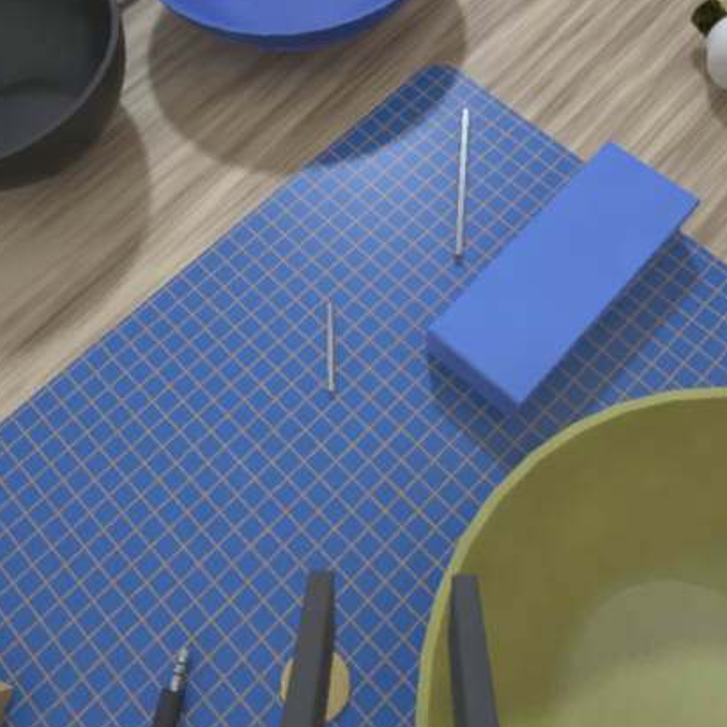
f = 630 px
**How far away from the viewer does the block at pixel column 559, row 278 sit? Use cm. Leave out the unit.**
24.3

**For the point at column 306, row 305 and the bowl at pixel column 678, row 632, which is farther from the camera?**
point at column 306, row 305

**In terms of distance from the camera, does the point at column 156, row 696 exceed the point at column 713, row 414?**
Yep.

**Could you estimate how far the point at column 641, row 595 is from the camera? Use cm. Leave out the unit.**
22.2

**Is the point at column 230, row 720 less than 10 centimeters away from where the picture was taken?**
Nope.

